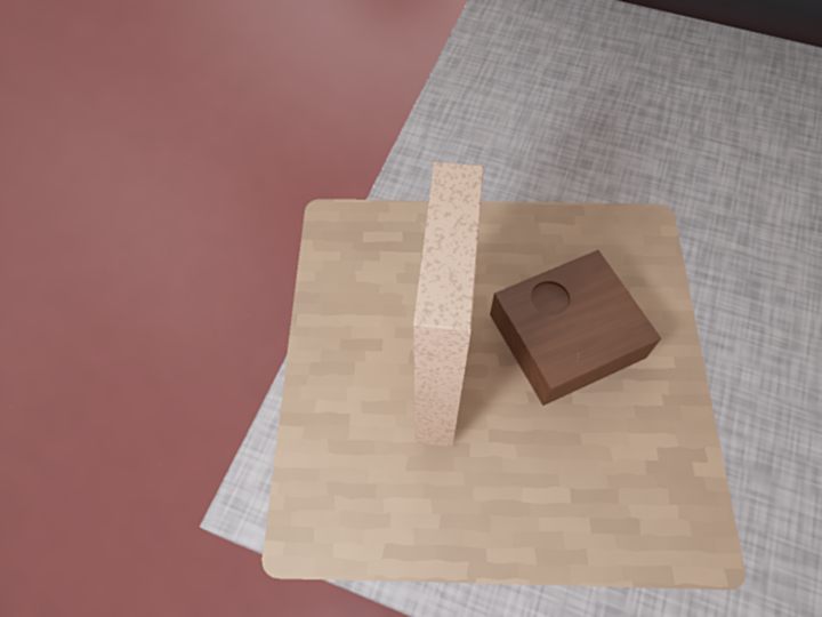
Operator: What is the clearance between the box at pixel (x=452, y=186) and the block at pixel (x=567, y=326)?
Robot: 1.1 inches
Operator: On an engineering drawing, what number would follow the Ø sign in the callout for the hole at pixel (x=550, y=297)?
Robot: 1.3 inches
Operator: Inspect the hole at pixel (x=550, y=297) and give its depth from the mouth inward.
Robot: 0.2 inches
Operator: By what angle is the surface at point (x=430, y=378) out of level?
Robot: 90°
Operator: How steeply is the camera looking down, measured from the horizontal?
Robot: 62°
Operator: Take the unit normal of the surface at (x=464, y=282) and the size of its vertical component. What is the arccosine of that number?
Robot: 0°
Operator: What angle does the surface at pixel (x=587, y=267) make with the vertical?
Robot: 90°
